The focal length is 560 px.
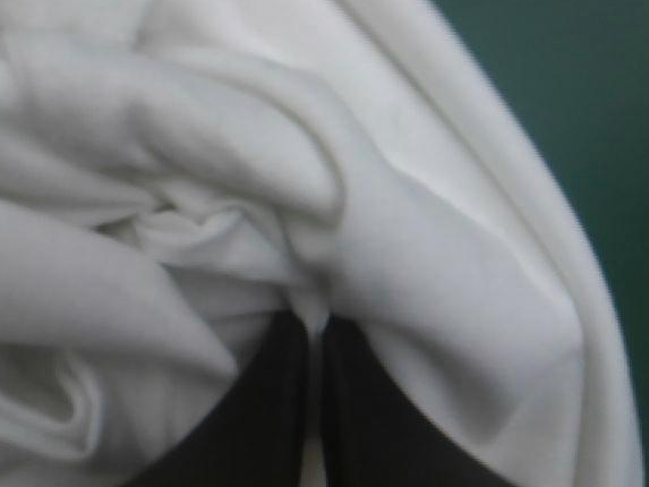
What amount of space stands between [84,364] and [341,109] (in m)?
0.07

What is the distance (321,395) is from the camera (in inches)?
4.39

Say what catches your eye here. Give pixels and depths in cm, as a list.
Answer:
- T-shirt (181, 188): 9.9 cm

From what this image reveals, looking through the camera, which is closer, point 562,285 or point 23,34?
point 23,34

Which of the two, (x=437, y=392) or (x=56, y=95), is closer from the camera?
(x=56, y=95)

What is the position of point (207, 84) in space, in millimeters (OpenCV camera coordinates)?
(-20, -28, 95)

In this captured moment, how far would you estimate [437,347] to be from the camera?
10.7 cm

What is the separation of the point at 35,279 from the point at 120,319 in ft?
0.05

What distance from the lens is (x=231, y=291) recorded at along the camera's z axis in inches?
4.29

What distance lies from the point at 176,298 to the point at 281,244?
0.071 feet

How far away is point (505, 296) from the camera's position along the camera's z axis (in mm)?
108

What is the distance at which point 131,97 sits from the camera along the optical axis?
0.294 ft

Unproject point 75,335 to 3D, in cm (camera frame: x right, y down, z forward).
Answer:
(-4.3, 1.6, 9.8)

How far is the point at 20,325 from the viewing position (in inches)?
3.74

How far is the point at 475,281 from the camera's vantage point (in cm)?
10.5

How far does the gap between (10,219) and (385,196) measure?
64 mm

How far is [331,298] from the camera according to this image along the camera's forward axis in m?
0.11
